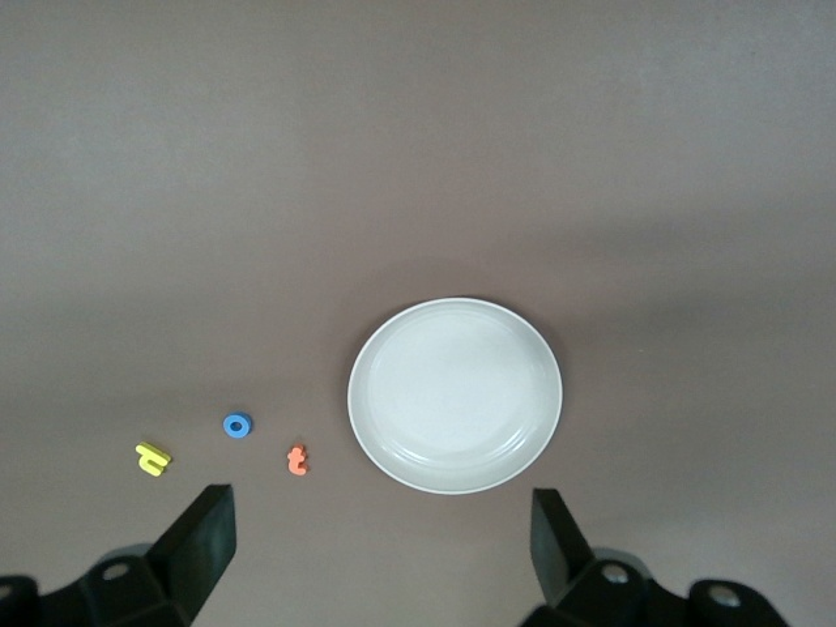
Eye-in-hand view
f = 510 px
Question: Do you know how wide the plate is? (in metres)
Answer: Roughly 0.197 m.

